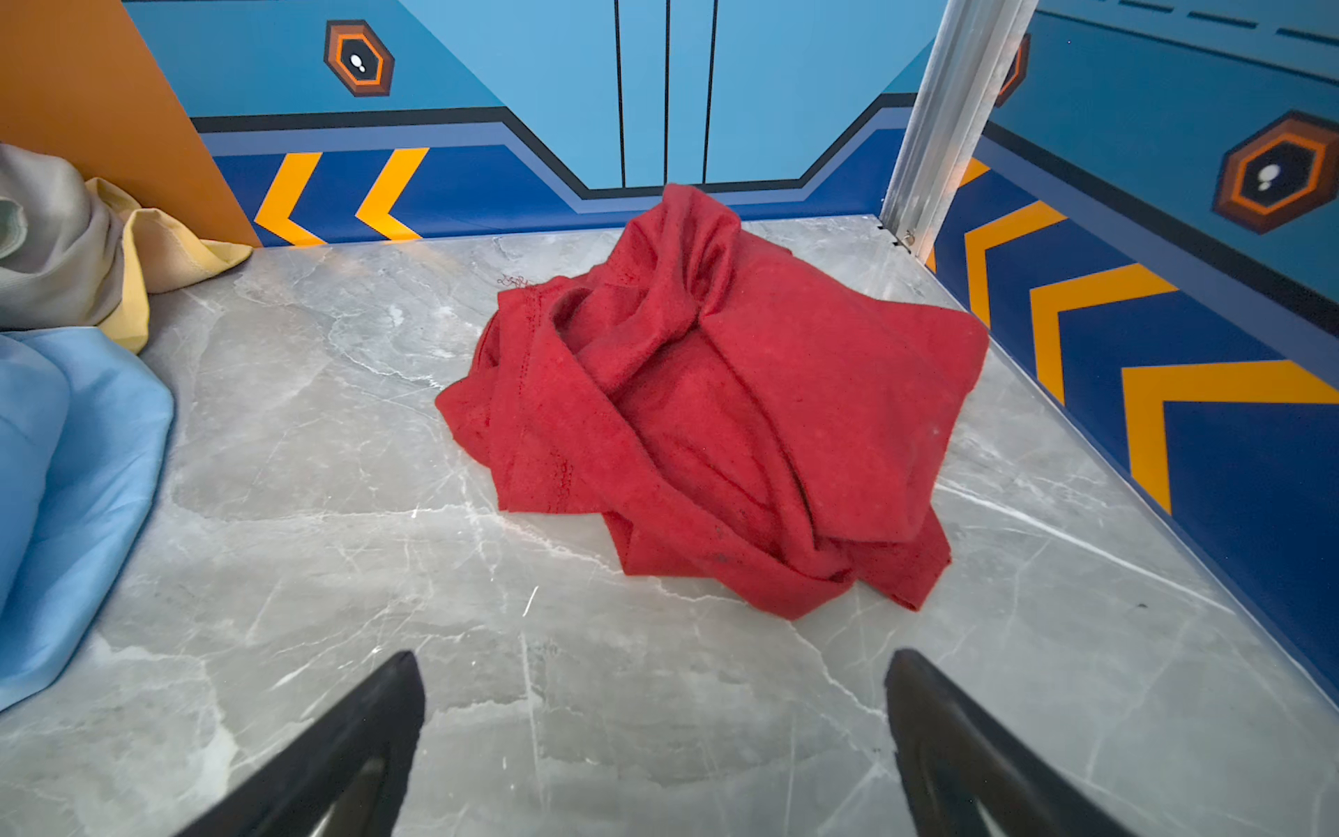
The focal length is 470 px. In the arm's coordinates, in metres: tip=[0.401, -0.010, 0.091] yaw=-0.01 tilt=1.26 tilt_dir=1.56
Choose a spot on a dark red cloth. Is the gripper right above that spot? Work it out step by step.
Dark red cloth: pixel (694, 393)
Spot straight below the gripper: (650, 764)
Offset right in the picture ≈ 0.020 m
Offset up in the picture ≈ 0.108 m
Picture right, in the arm's axes = (cos(yaw), sin(yaw)) = (cos(-0.01), sin(-0.01)) = (1.000, -0.010)
Picture up, in the arm's axes = (-sin(yaw), cos(yaw)) = (0.010, 1.000)
Move = offset right × picture right + offset up × picture up = 0.020 × (1.000, -0.010) + 0.108 × (0.010, 1.000) = (0.021, 0.108) m
Goal = tip + move = (0.401, -0.010) + (0.021, 0.108) = (0.422, 0.098) m
Length of the move = √(0.021² + 0.108²) = 0.110 m
Lined up (within 0.02 m)? 0.110 ≥ 0.02, so no
